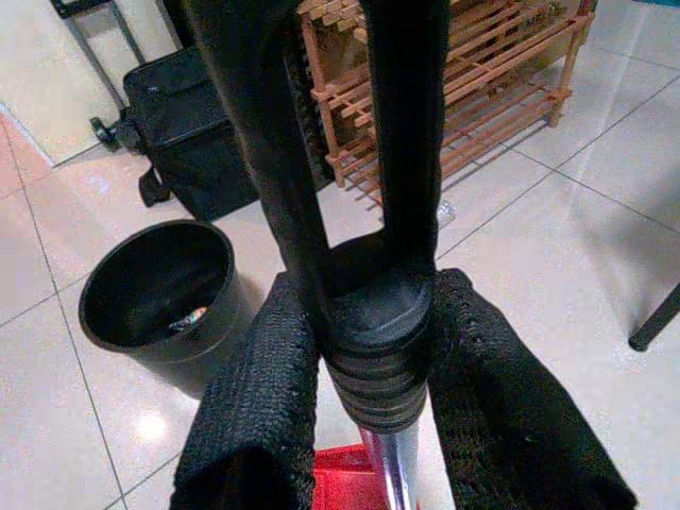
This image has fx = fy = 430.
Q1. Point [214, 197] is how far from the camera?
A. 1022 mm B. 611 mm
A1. A

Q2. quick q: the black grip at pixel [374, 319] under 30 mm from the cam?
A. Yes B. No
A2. B

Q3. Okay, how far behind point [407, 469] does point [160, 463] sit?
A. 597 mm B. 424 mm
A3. A

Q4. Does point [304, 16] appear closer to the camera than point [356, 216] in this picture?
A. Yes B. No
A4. A

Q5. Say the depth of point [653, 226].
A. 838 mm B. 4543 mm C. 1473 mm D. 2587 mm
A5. A

